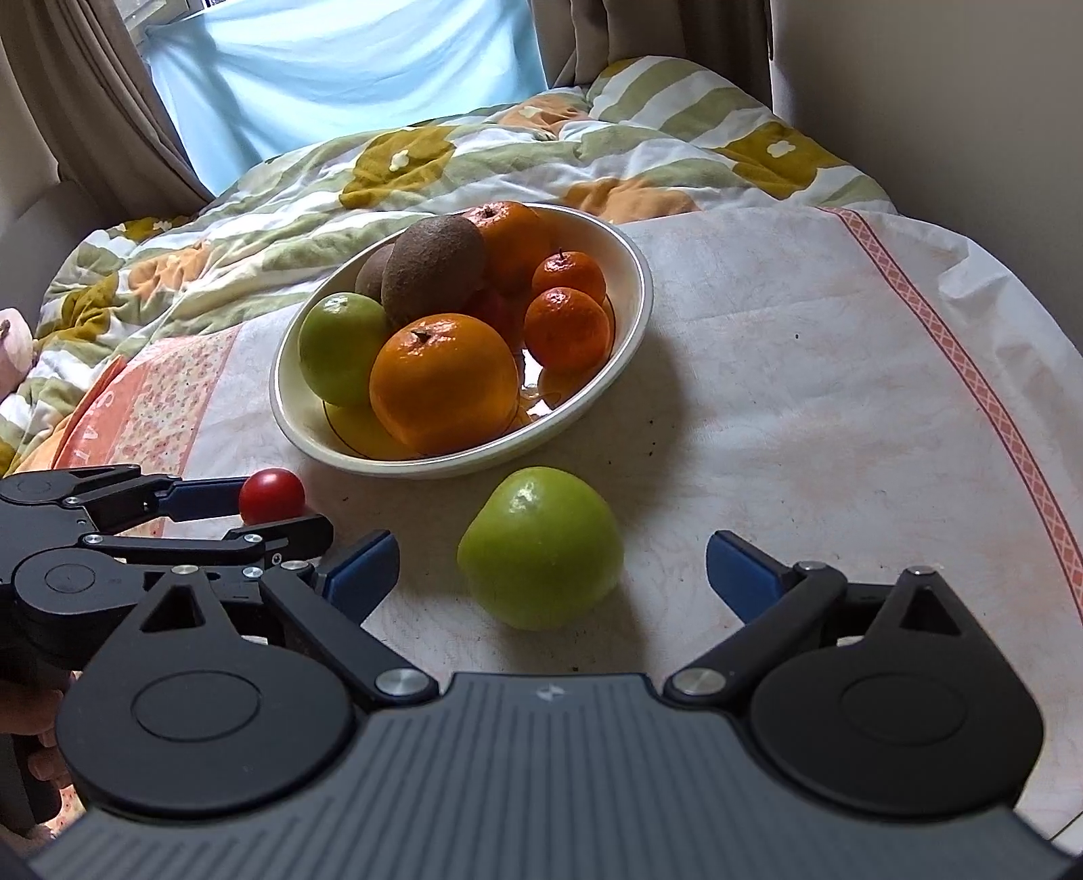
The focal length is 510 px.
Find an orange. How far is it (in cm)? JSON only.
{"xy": [445, 377], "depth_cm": 18.9}
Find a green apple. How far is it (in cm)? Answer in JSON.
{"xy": [543, 551], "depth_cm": 14.3}
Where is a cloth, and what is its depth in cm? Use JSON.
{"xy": [660, 139], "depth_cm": 73.0}
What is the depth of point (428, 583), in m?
0.19
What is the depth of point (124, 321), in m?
0.79
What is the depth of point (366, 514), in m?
0.21
